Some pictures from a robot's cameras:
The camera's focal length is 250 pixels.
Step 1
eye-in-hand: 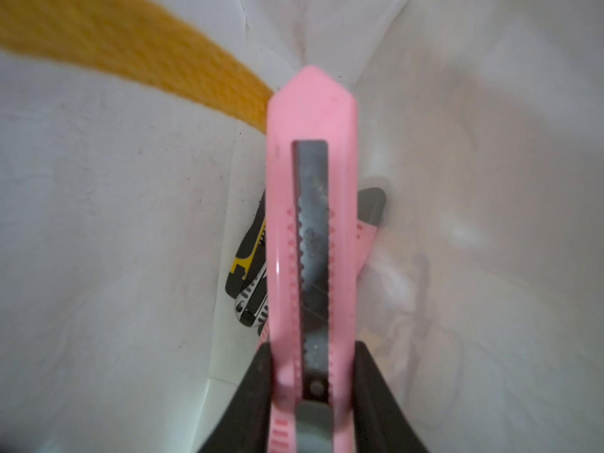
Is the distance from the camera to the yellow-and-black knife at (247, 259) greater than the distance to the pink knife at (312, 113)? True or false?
true
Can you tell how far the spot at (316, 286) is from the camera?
7.6 cm
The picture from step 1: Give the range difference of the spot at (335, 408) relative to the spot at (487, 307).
-7.6 cm
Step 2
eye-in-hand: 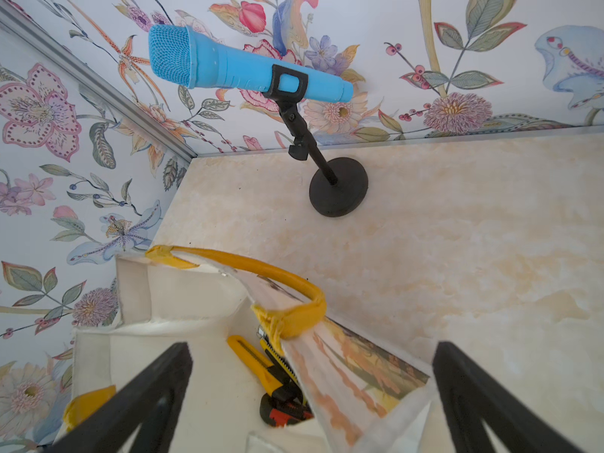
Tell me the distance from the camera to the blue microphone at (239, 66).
25.2 cm
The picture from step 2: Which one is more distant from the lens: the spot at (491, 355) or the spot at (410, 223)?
the spot at (410, 223)
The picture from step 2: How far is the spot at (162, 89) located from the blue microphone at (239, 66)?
40.5 cm
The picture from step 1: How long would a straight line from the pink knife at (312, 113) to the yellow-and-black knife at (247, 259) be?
15.6 cm
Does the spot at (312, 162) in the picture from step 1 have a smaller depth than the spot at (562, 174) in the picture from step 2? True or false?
true
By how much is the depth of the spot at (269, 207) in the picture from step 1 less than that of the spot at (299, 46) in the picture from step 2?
28.2 cm
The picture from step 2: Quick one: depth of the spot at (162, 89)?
55.2 cm
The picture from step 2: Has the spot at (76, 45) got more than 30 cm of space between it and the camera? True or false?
true
